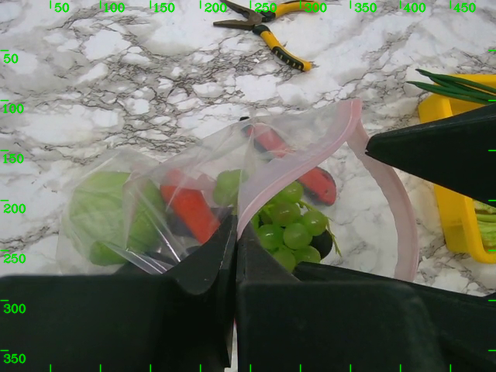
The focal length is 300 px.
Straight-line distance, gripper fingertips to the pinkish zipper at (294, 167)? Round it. 4 centimetres.
